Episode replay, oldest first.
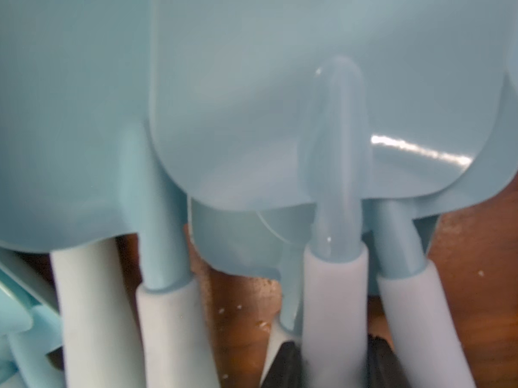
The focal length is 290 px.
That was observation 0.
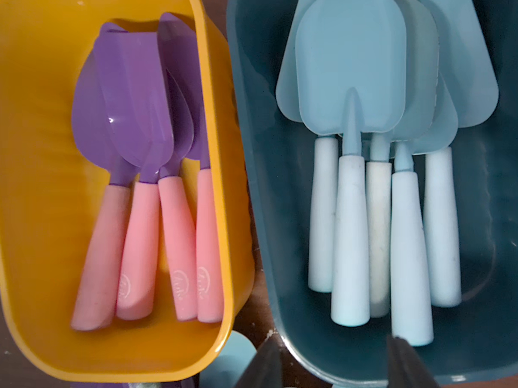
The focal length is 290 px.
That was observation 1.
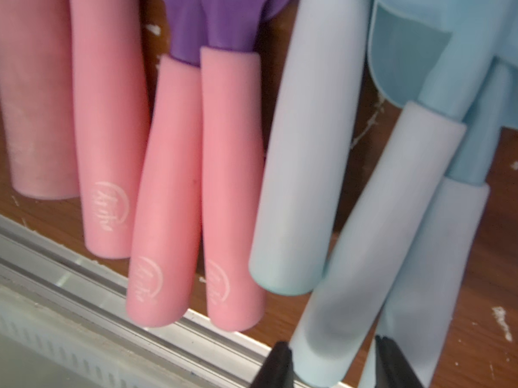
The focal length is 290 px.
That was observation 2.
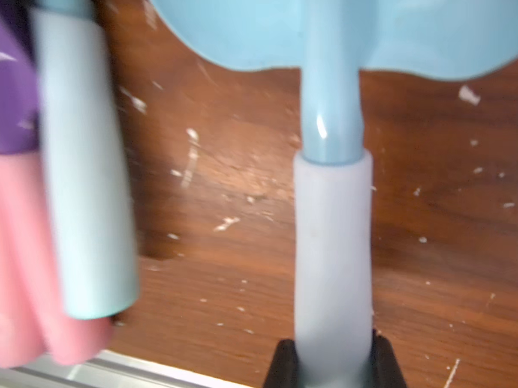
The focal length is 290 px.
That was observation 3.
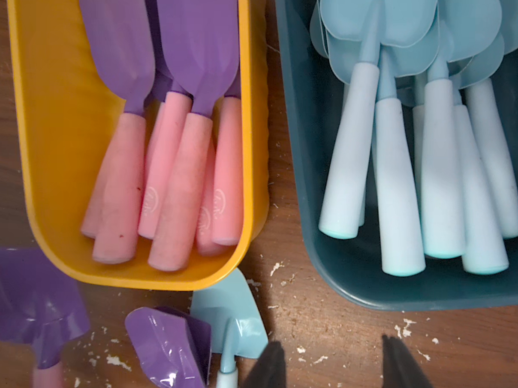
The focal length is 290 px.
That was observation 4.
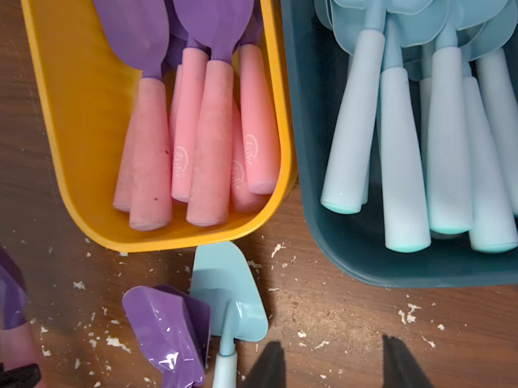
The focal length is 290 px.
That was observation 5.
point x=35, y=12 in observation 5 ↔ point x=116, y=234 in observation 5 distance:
0.156 m
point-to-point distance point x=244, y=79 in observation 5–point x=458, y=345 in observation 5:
0.251 m
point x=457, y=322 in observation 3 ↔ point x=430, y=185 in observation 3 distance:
0.060 m
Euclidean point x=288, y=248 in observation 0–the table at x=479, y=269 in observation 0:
0.071 m
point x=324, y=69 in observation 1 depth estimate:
0.178 m
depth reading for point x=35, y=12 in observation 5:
0.238 m
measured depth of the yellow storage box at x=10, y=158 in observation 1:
0.248 m
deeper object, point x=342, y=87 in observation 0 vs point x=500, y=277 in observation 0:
point x=500, y=277 in observation 0
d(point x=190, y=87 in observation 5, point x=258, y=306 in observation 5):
0.174 m
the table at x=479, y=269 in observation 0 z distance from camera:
0.093 m
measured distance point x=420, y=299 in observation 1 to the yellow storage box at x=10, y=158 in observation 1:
0.300 m
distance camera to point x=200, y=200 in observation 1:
0.233 m
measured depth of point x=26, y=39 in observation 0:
0.086 m
